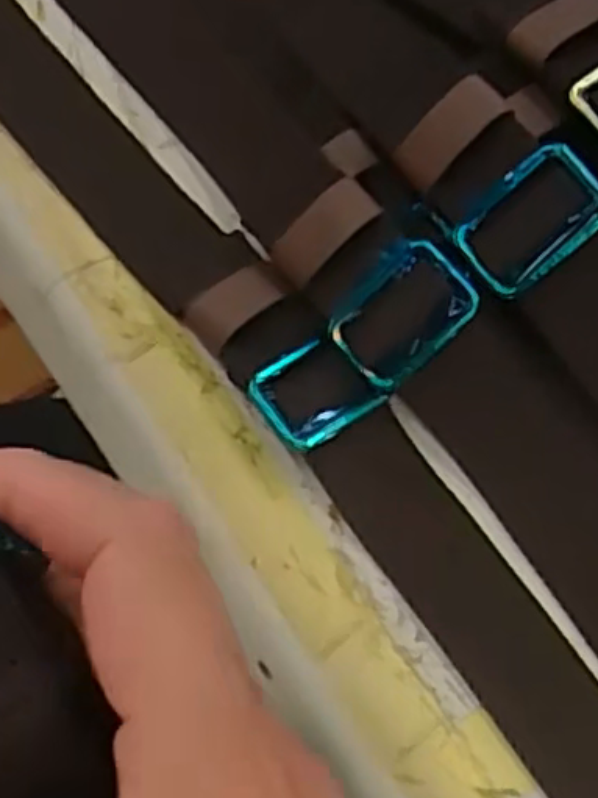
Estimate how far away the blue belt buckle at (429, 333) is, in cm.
30.1
